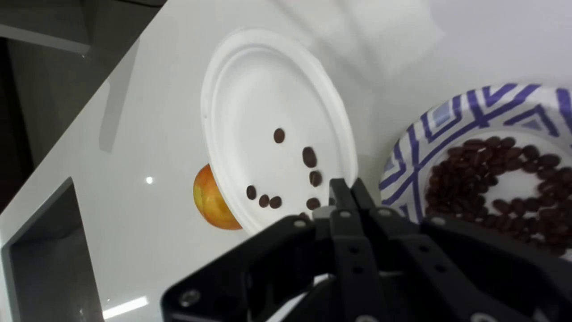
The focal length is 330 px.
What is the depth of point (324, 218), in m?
0.135
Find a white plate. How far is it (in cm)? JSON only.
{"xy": [268, 103], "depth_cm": 20.6}
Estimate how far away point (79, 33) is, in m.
2.064
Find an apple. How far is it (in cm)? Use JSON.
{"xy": [214, 201], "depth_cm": 31.2}
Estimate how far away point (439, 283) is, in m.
0.083
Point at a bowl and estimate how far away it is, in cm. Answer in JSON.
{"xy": [440, 121], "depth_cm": 22.5}
